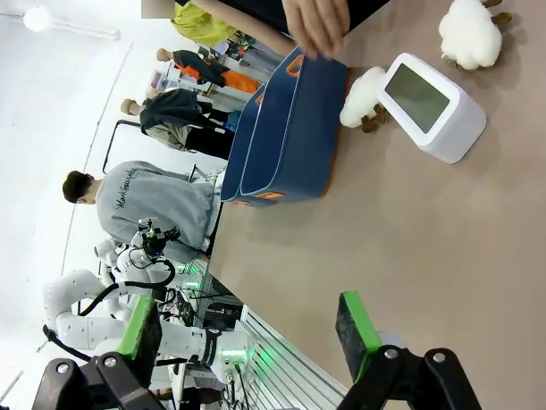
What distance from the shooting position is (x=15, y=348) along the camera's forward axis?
316.0cm

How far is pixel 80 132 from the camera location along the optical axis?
4094 mm

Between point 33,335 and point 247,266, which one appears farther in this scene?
point 33,335

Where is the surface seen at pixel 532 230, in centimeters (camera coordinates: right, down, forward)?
(20.1, 1.8, 19.3)

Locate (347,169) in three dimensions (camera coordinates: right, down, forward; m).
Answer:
(0.112, -0.054, 0.476)

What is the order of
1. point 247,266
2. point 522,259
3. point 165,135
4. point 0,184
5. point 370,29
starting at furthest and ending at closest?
point 0,184 → point 165,135 → point 247,266 → point 370,29 → point 522,259

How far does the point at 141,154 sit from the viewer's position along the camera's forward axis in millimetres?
4585

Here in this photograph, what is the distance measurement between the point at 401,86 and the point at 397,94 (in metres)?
0.011

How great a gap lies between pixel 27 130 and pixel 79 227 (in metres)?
1.689

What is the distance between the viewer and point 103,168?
432.4cm

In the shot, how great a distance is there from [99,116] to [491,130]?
497.7cm

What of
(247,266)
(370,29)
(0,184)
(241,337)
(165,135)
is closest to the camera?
(370,29)

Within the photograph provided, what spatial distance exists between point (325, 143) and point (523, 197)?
34.2 centimetres

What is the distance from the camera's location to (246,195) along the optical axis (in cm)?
60.3

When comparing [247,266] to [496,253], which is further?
[247,266]

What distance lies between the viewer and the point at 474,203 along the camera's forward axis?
0.832 ft

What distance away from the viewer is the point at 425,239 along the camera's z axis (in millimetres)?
302

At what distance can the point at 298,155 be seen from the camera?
19.38 inches

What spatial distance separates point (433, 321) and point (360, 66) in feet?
1.387

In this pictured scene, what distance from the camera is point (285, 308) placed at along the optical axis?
0.549 meters

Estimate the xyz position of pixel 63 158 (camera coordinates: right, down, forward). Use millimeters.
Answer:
(-3052, -691, 4008)

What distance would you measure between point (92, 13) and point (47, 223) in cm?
312.2

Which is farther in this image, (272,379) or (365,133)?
(272,379)
